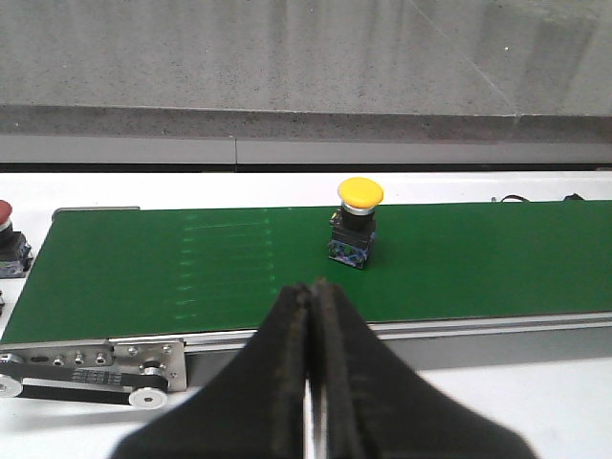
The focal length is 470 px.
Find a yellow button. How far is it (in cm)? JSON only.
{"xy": [361, 193], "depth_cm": 37.8}
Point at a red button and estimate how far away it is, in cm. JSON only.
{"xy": [5, 207], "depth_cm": 43.8}
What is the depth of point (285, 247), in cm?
43.1
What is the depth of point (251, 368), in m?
0.077
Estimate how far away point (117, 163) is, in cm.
61.8
